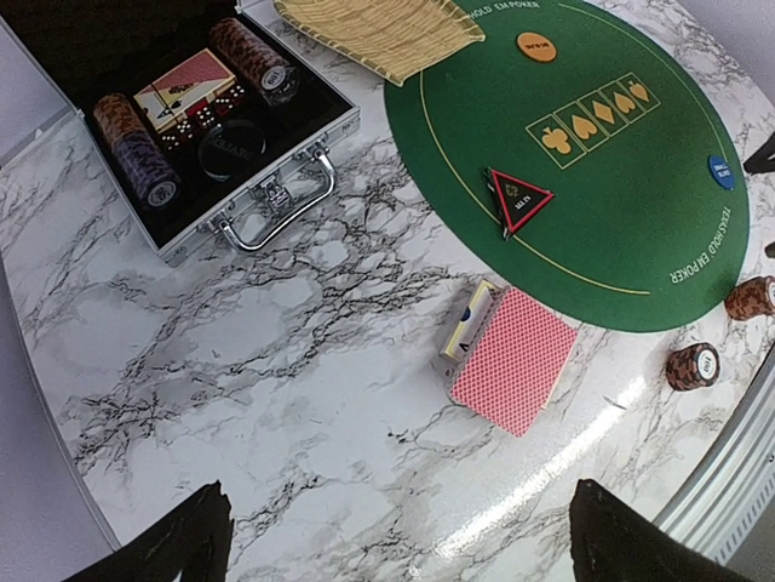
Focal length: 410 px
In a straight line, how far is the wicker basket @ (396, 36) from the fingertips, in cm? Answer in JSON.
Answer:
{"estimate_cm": 42.7}
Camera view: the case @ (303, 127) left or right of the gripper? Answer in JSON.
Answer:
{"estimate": "left"}
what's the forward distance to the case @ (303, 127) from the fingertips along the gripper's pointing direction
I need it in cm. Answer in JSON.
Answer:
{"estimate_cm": 27.9}
